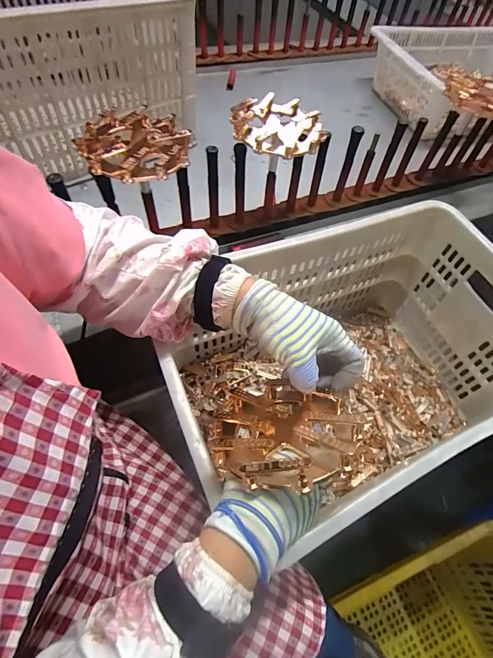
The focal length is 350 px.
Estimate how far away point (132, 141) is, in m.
0.440
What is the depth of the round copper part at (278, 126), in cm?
53.2
